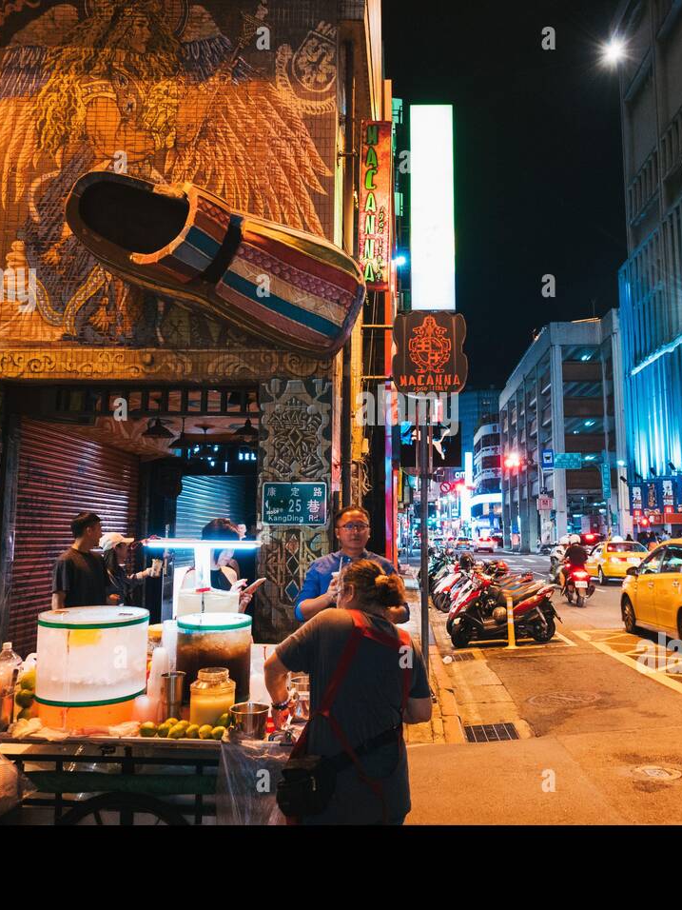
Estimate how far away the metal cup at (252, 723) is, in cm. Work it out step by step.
Endpoints: (229, 720), (270, 720)
True size ≈ 22.3 cm
Size in pixels = 270 - 229 = 41 px
Focal length ≈ 620 px
Depth = focal length · true size / size in pixels = 620 · 22.3 / 41 = 337.2 cm
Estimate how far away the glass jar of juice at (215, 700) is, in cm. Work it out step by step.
Endpoints: (212, 667), (212, 725)
True size ≈ 34.0 cm
Size in pixels = 725 - 667 = 58 px
Depth = focal length · true size / size in pixels = 620 · 34.0 / 58 = 363.4 cm
